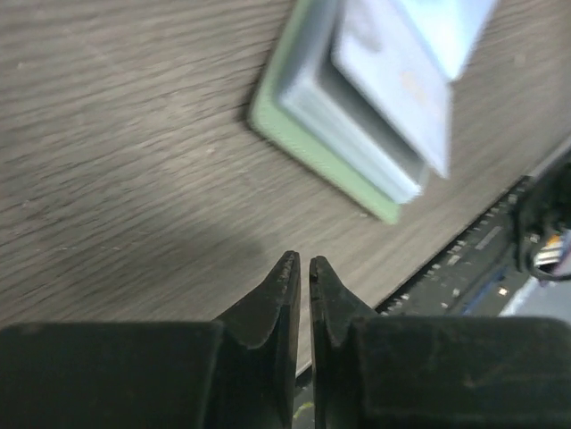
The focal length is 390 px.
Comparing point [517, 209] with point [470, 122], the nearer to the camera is point [470, 122].
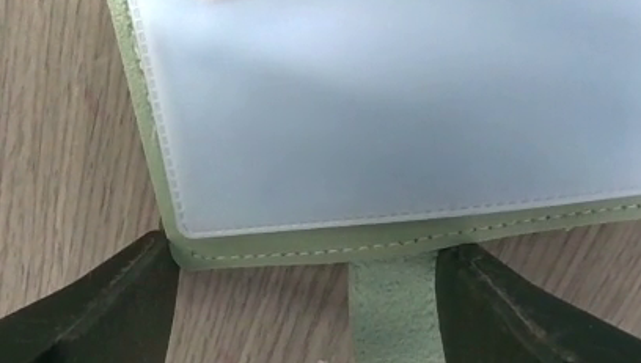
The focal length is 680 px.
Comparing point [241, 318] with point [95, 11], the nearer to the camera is point [95, 11].
